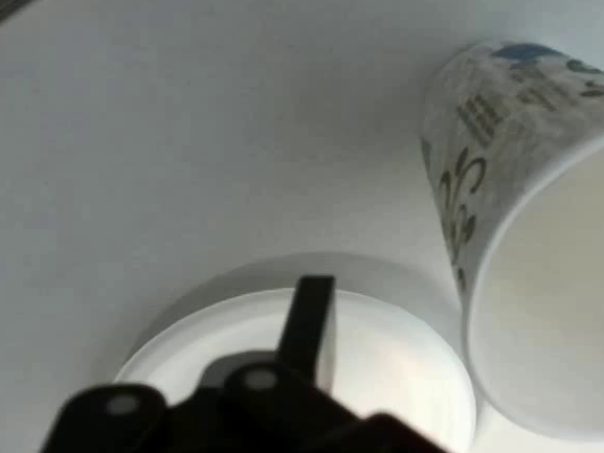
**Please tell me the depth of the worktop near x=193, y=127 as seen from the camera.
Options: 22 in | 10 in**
10 in

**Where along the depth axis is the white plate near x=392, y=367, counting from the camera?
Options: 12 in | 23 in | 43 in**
12 in

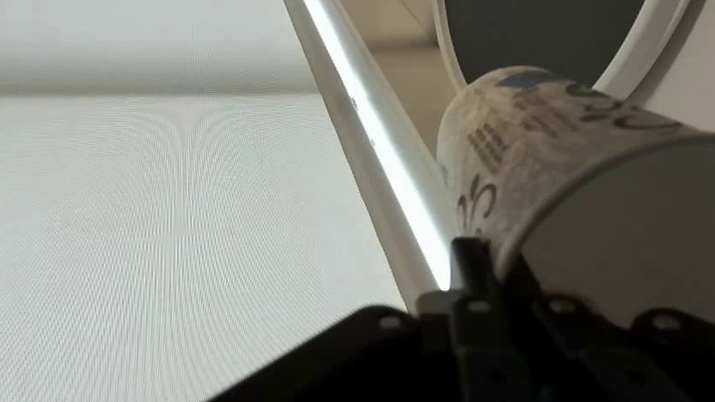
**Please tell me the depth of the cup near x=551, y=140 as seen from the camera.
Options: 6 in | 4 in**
6 in

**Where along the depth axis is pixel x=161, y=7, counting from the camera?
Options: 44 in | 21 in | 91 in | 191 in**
44 in

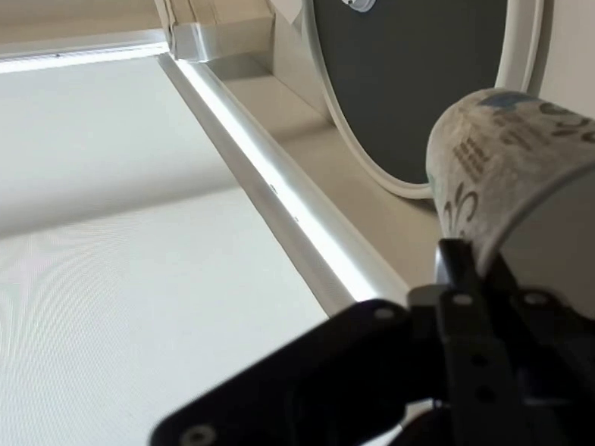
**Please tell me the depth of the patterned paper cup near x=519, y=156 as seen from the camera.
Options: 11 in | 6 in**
6 in

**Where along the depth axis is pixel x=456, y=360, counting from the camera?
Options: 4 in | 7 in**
4 in

